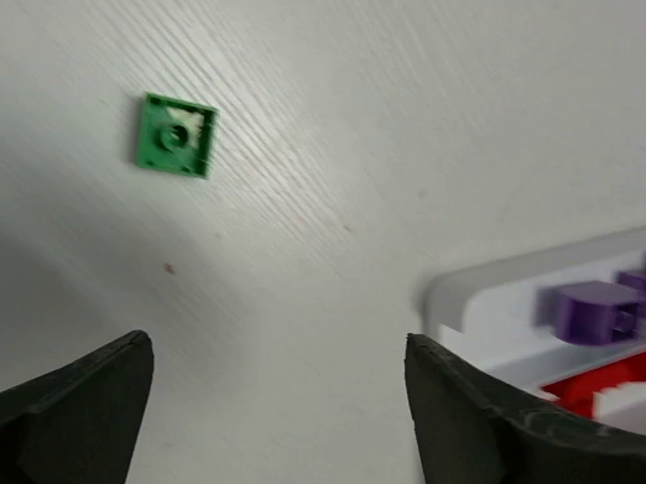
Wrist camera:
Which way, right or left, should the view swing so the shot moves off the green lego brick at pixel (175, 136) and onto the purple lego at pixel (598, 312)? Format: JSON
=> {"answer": "right"}
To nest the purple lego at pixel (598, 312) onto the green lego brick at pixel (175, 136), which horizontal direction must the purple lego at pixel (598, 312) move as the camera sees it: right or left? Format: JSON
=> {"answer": "left"}
